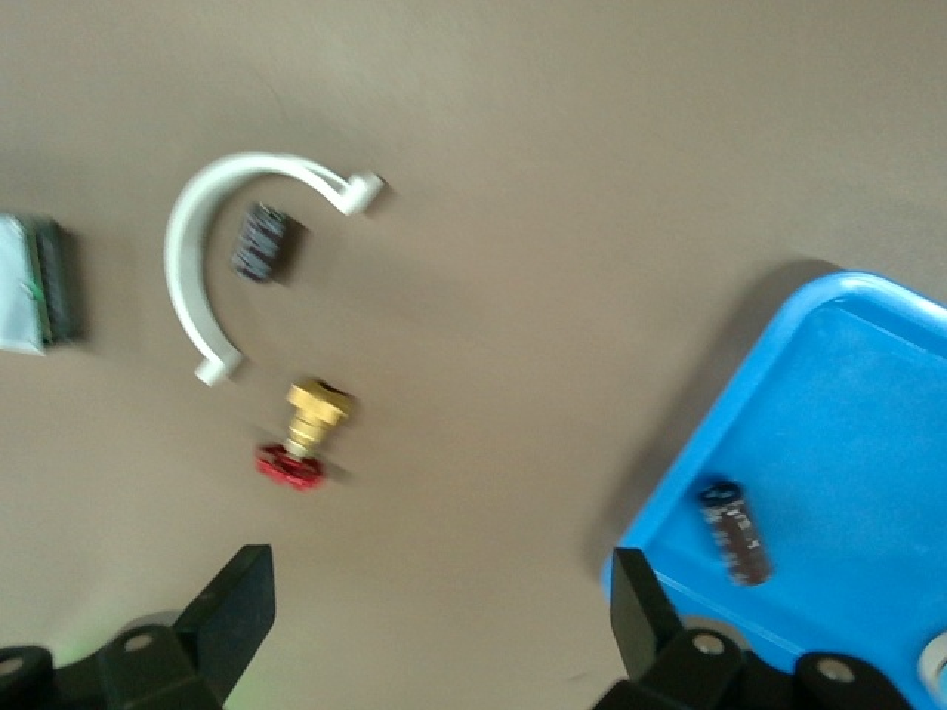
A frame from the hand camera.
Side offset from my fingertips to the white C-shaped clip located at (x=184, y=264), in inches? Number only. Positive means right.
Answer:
-7.9
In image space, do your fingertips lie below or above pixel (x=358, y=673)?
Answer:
above
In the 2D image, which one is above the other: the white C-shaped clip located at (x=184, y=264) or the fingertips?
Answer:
the white C-shaped clip located at (x=184, y=264)
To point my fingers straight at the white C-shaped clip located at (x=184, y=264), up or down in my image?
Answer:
up
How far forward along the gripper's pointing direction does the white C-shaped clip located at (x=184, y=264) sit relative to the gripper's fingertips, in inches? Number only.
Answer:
9.9
